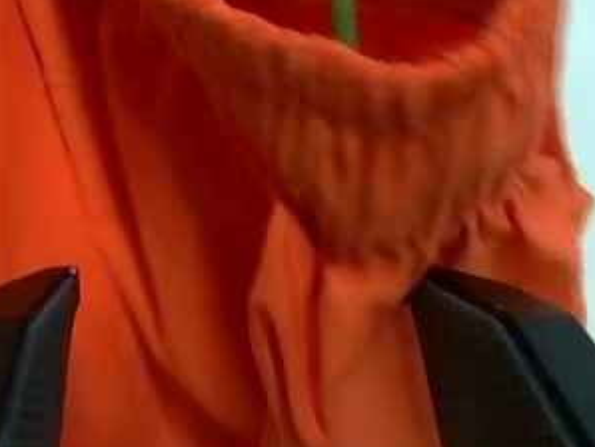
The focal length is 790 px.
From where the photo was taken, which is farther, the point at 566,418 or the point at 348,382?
the point at 348,382

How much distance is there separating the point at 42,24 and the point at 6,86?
1.5cm

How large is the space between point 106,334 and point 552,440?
9.6 centimetres

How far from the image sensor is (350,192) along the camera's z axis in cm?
8.8

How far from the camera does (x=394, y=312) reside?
10.0 centimetres

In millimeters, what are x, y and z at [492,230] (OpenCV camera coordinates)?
(23, 1, 99)

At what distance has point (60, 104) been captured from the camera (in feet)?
0.505

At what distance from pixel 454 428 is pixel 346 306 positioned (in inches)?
0.70

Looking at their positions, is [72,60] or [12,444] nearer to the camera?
[12,444]

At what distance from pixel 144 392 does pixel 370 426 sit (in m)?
0.056

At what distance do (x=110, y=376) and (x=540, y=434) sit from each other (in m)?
0.091

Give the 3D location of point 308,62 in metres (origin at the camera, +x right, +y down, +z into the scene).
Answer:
(0.001, -0.016, 0.078)

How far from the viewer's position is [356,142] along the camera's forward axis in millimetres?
84

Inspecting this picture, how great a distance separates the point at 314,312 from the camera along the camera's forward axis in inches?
3.80

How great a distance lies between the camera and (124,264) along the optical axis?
15.0 cm

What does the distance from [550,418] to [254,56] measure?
0.141ft

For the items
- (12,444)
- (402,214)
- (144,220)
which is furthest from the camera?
(144,220)

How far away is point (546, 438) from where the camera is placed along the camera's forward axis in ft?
0.237

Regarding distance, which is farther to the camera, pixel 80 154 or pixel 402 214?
pixel 80 154

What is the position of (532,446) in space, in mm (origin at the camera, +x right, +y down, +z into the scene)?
(21, 20, 74)

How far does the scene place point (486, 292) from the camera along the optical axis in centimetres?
8.9

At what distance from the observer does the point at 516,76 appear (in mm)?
88

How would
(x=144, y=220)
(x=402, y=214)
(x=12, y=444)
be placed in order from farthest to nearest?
(x=144, y=220) → (x=402, y=214) → (x=12, y=444)
